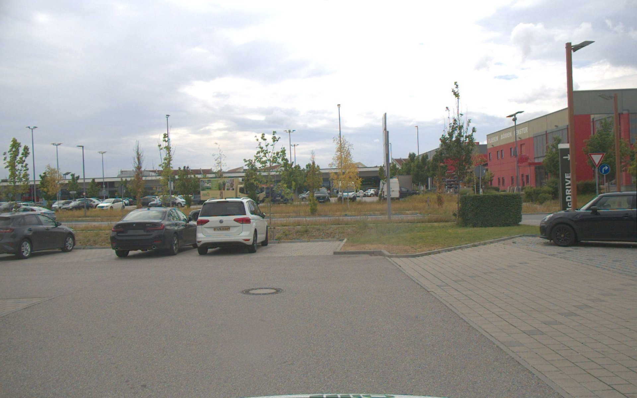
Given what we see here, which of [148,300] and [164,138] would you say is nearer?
[148,300]

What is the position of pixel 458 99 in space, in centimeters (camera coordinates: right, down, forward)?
(605, -412, 2398)

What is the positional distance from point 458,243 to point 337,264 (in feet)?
15.7

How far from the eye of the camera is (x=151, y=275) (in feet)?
37.4

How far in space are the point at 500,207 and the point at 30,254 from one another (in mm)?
18546

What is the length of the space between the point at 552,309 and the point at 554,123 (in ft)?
259

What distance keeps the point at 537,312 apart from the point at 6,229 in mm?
15882

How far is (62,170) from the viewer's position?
58788 millimetres

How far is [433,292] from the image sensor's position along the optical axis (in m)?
8.70

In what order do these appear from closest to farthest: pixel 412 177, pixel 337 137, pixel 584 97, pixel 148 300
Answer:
1. pixel 148 300
2. pixel 337 137
3. pixel 584 97
4. pixel 412 177

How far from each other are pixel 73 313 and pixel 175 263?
643 centimetres

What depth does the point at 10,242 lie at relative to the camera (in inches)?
656

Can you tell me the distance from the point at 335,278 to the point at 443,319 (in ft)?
12.6

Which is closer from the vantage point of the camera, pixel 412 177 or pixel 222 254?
pixel 222 254

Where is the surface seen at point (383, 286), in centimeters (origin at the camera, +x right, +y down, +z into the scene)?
(102, 148, 914)

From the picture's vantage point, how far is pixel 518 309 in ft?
23.6

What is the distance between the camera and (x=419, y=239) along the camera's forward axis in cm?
1710

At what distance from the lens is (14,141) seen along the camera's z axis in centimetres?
2536

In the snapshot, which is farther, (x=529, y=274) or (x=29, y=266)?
(x=29, y=266)

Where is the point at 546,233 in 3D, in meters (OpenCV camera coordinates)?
(6.42, 1.05, 15.41)

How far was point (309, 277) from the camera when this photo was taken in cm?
1041

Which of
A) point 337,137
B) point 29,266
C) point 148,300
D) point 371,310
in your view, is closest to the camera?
point 371,310

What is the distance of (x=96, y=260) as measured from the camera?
628 inches
